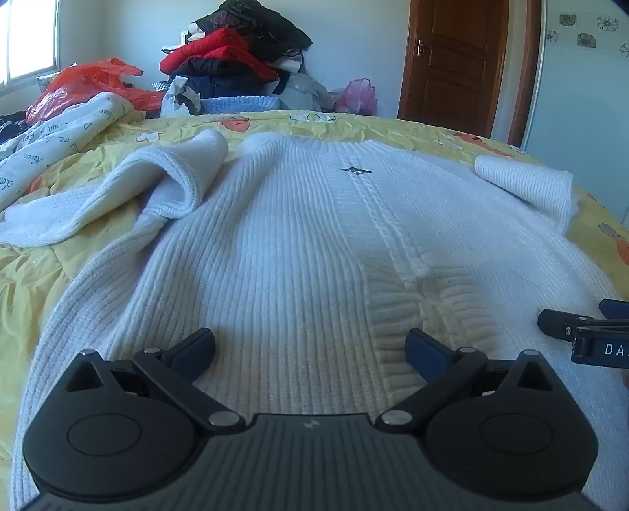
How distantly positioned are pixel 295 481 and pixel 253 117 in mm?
646

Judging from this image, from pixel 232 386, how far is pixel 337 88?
2290 millimetres

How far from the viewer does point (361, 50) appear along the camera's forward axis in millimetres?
1795

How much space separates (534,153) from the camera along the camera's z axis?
1062 mm

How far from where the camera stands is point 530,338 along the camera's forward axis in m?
0.15

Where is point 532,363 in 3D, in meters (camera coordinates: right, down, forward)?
(0.073, 0.032, 0.074)

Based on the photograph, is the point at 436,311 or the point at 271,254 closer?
the point at 436,311

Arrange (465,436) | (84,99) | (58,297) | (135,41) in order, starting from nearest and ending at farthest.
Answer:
(465,436) < (58,297) < (84,99) < (135,41)

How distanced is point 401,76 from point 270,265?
239.3 centimetres

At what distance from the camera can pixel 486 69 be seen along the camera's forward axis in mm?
1749

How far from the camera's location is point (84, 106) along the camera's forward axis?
1.400 ft

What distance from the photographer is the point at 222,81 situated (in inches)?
51.14

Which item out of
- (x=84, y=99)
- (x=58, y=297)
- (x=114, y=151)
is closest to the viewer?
(x=58, y=297)

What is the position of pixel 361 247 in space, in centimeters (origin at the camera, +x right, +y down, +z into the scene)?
(3.5, -1.3, 21.1)

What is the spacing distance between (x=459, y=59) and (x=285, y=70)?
1.43 m

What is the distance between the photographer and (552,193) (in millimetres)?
262

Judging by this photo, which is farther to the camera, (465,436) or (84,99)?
(84,99)

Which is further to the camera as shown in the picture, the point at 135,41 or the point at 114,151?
the point at 135,41

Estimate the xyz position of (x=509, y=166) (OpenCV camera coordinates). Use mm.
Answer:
(267, -134, 320)

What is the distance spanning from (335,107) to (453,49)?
1156 mm

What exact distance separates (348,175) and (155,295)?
0.824ft

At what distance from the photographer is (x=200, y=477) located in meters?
0.04

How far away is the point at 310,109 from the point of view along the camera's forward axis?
1.64 m
